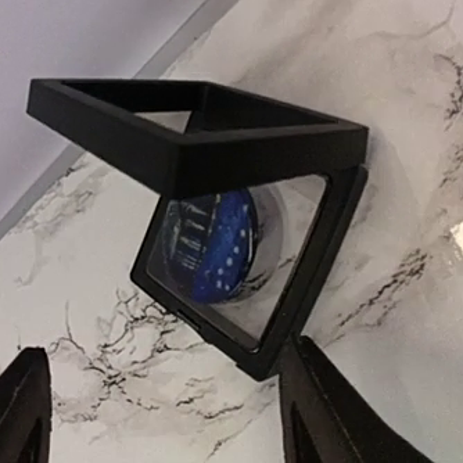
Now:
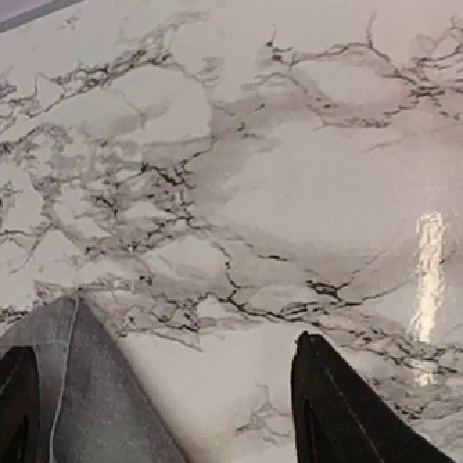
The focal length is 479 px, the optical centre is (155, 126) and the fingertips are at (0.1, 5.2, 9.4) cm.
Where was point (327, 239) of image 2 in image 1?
out of view
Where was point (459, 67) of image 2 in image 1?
[130, 347]
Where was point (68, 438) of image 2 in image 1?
out of view
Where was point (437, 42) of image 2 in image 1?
[110, 323]
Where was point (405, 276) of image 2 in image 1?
out of view
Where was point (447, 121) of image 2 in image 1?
[133, 408]
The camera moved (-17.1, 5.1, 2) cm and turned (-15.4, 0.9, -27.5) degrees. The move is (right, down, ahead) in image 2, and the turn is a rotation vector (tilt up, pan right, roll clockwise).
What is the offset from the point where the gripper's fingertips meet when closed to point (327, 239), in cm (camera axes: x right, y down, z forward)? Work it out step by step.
Match in image 1: out of view, so can't triangulate
Estimated depth ≈ 18.4 cm
Right of the camera ≈ 7.1 cm
Down from the camera ≈ 4.6 cm
Offset = (right, down, depth) - fingertips = (7.1, 4.6, 18.4) - (0.1, 5.2, 9.4) = (7.0, -0.6, 9.0) cm
Between the fingers? no
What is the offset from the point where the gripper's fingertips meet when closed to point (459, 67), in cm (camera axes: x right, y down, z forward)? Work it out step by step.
Match in image 1: (130, 347)
Lens distortion: too large to triangulate
Estimated depth ≈ 17.5 cm
Right of the camera ≈ 13.0 cm
Down from the camera ≈ -2.5 cm
Offset = (right, down, depth) - fingertips = (13.0, -2.5, 17.5) - (0.1, 5.2, 9.4) = (12.9, -7.7, 8.1) cm
Between the fingers? no
